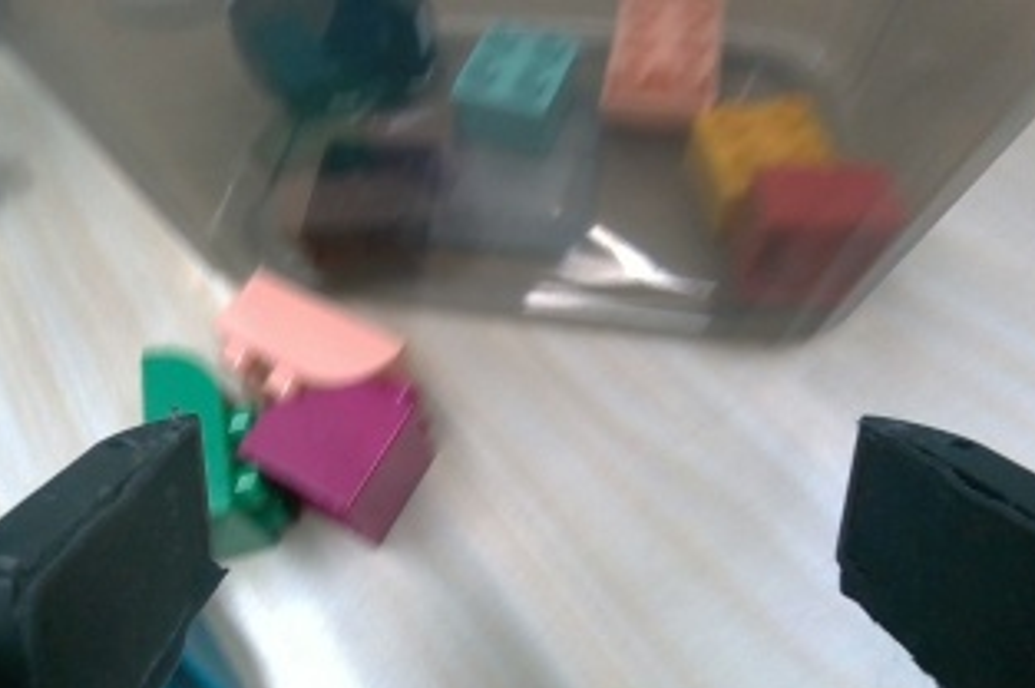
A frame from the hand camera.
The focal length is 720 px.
[request] Say the depth of the magenta block at 338,444. (in inches) Use a full sentence.
[reply] The magenta block at 338,444 sits 6.4 inches from the camera.
[request] Estimate the magenta block at 338,444's real width, not how big it looks in the image. (in inches) Use a full sentence.
[reply] The magenta block at 338,444 has a width of 1.5 inches.
